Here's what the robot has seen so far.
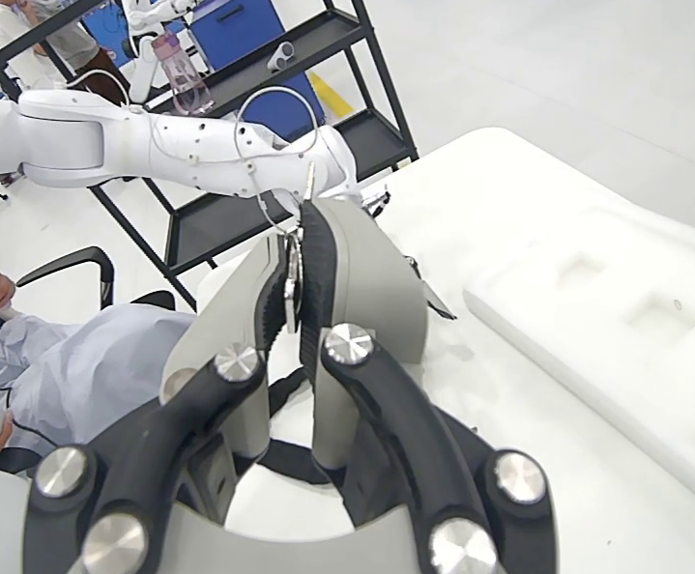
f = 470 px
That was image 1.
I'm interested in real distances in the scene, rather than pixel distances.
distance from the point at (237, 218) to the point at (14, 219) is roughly 10 feet
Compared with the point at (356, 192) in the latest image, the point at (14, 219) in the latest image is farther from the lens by 9 feet.
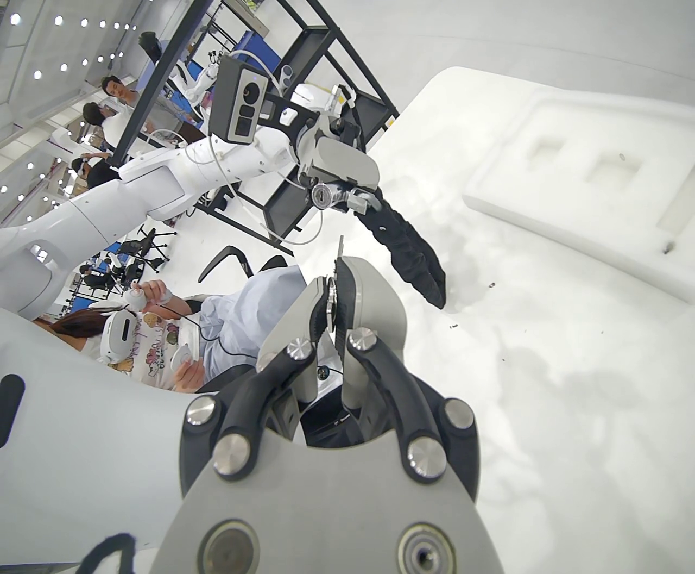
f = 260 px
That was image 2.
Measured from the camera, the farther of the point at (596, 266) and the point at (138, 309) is the point at (138, 309).
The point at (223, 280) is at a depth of 8 feet.
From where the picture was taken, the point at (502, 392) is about 1 foot away.
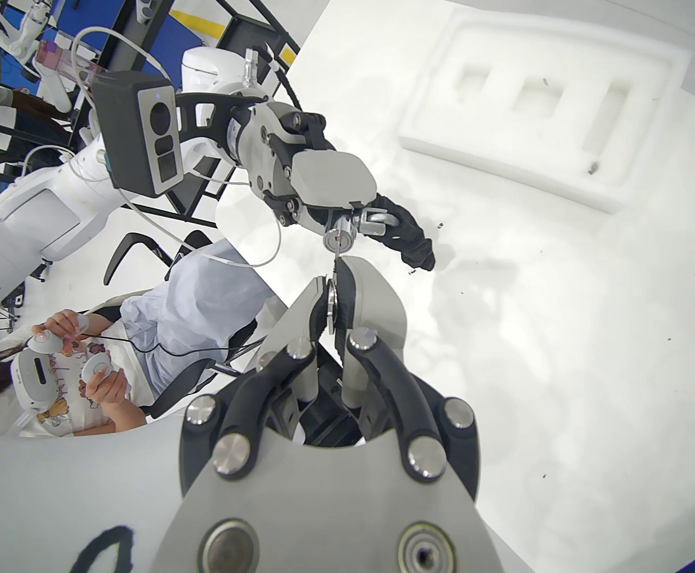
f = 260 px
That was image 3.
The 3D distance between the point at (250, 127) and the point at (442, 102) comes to 1 foot.
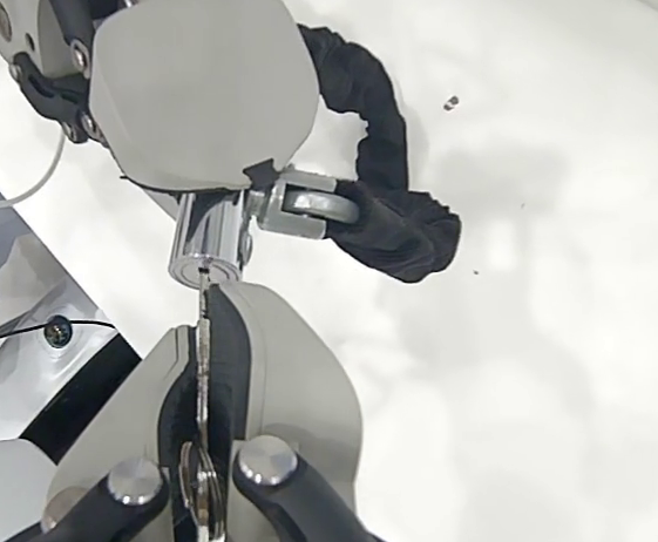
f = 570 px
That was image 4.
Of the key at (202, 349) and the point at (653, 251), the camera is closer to the key at (202, 349).
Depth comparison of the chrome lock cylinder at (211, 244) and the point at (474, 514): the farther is the point at (474, 514).
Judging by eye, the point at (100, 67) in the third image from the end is 15 feet from the camera.
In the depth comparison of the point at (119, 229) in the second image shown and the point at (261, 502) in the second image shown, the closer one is the point at (261, 502) in the second image shown.
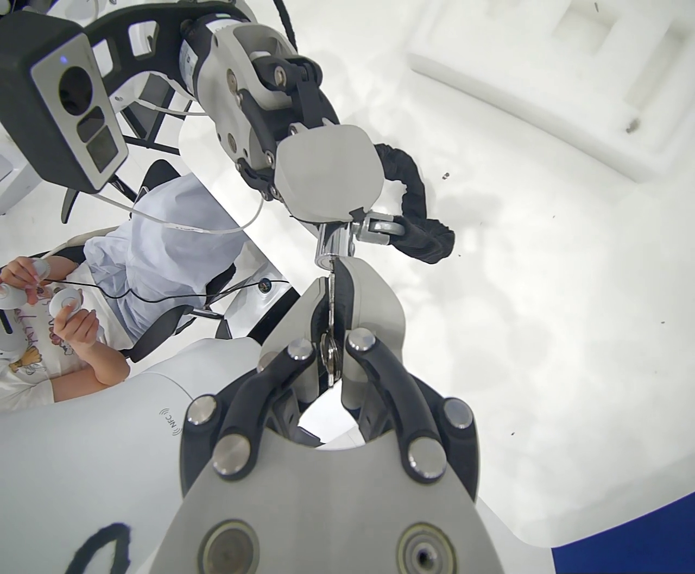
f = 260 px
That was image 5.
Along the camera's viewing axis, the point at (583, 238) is 1 foot out.
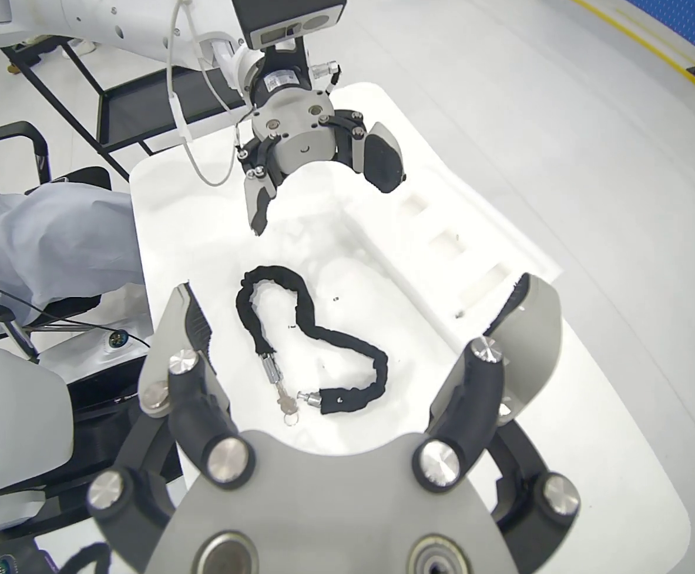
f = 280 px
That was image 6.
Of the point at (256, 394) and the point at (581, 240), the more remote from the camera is the point at (581, 240).
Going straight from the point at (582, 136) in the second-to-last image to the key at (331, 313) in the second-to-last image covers 1 foot.
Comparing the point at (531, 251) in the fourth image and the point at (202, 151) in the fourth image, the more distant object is the point at (531, 251) in the fourth image.
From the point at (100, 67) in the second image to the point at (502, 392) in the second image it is 25 feet.
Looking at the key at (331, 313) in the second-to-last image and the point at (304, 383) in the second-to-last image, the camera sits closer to the point at (304, 383) in the second-to-last image.
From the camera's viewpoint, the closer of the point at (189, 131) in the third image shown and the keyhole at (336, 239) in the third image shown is the keyhole at (336, 239) in the third image shown.
